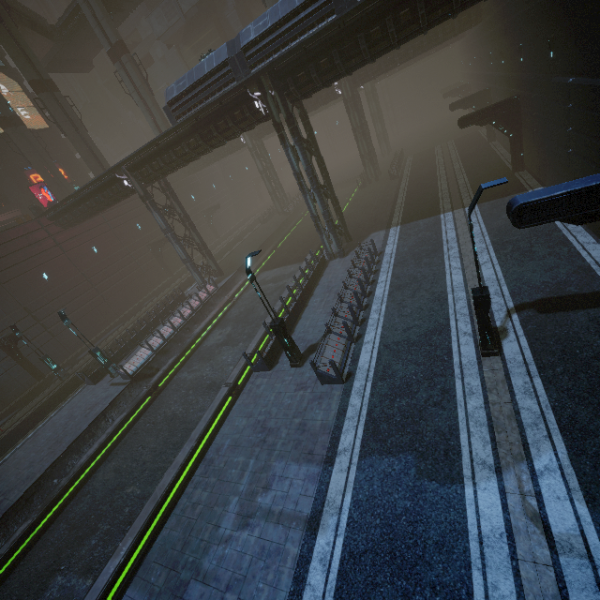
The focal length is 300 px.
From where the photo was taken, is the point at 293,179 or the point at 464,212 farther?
the point at 293,179

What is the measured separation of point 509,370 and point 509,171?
20.1m

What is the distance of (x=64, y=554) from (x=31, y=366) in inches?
804

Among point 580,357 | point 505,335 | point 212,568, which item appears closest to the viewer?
point 212,568

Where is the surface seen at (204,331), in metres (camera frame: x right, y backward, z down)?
(-7.35, -23.19, 2.43)

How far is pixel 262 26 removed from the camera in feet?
49.4

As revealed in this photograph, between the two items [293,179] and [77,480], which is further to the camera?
[293,179]

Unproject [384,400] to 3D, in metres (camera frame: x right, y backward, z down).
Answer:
(2.92, -10.31, 3.46)

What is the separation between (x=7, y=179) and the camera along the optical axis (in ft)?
118

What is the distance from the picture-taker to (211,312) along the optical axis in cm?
2458

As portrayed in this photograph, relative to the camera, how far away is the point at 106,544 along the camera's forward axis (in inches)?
449

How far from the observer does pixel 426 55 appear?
40.1 metres

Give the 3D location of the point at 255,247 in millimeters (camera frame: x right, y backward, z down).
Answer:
(-5186, -34938, -6169)

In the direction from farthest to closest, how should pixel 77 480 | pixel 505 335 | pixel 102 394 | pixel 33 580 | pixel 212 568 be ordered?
pixel 102 394 > pixel 77 480 > pixel 33 580 > pixel 505 335 > pixel 212 568

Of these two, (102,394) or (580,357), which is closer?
(580,357)

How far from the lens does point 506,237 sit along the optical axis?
50.8 ft

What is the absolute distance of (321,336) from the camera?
1498 cm

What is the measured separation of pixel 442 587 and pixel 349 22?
21.6 meters

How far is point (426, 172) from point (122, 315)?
3665 centimetres

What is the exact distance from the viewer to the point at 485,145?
30844 millimetres

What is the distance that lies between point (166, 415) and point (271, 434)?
854 centimetres

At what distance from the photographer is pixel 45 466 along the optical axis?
15.4 metres

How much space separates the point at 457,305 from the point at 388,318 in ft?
9.50
